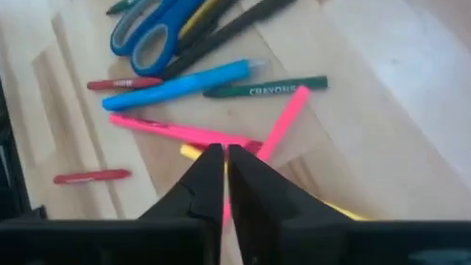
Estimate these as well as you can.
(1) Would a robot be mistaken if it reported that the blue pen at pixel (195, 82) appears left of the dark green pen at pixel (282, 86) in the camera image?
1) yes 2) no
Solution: 2) no
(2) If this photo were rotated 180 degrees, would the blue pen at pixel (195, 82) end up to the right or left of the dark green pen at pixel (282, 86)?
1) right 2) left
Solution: 1) right
